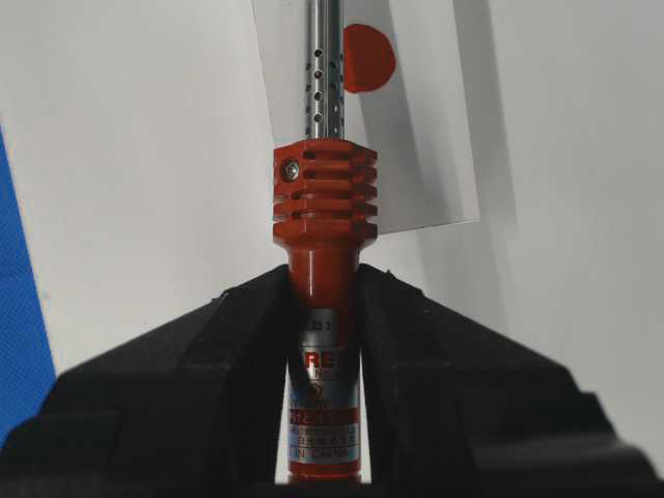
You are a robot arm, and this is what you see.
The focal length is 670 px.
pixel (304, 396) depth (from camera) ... 0.142 meters
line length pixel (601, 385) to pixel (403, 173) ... 0.091 meters
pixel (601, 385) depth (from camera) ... 0.207 meters
